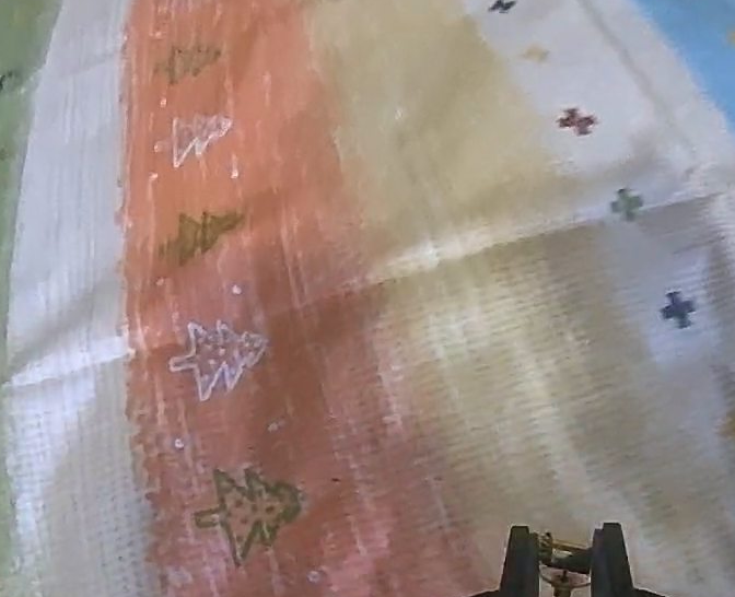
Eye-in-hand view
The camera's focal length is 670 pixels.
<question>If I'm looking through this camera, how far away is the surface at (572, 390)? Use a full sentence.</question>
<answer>The surface at (572, 390) has a depth from the camera of 9.8 inches.</answer>
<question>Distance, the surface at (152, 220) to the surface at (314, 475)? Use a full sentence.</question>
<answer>The Euclidean distance from the surface at (152, 220) to the surface at (314, 475) measures 6.1 inches.</answer>
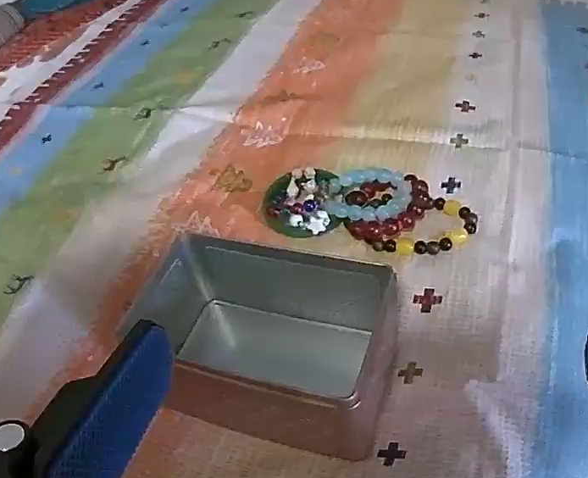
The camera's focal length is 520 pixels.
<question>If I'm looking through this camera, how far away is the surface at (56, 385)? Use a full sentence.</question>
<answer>The surface at (56, 385) has a depth from the camera of 13.0 inches.</answer>
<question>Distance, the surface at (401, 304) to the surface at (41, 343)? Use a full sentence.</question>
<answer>The Euclidean distance from the surface at (401, 304) to the surface at (41, 343) measures 10.5 inches.</answer>
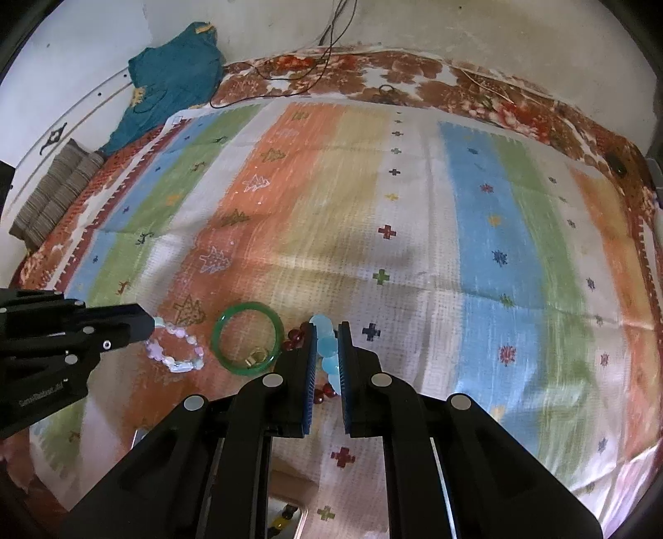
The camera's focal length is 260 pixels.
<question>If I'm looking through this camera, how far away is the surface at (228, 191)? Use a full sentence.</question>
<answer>The surface at (228, 191) has a depth from the camera of 13.3 inches.</answer>
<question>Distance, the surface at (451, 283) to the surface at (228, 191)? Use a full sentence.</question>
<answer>The Euclidean distance from the surface at (451, 283) to the surface at (228, 191) measures 12.4 inches.</answer>
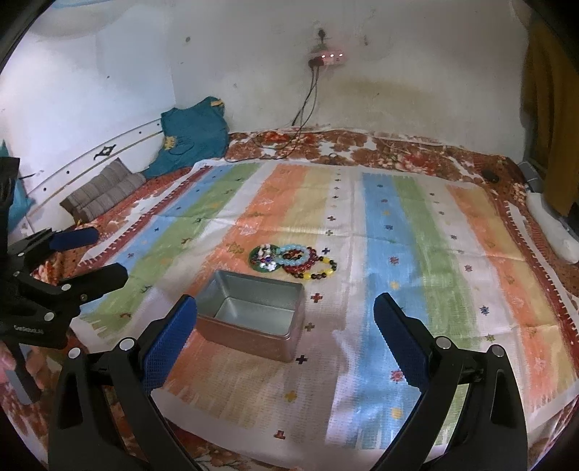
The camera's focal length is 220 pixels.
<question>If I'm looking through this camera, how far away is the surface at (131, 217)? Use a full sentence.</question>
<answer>The surface at (131, 217) has a depth from the camera of 24.3 inches.</answer>
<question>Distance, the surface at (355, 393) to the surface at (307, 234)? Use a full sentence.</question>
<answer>The Euclidean distance from the surface at (355, 393) to the surface at (307, 234) measures 13.4 inches.</answer>
